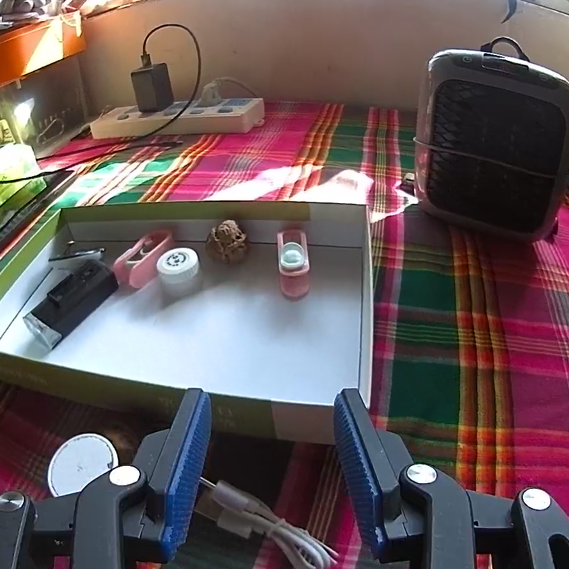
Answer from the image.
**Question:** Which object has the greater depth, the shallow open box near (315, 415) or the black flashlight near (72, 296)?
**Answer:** The black flashlight

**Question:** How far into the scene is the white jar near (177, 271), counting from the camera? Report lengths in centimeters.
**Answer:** 23.5 cm

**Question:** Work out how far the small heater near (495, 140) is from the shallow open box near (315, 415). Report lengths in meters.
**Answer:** 0.210 m

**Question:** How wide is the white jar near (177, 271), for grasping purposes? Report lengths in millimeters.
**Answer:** 26 mm

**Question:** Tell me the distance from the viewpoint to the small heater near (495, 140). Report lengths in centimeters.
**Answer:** 21.3 cm

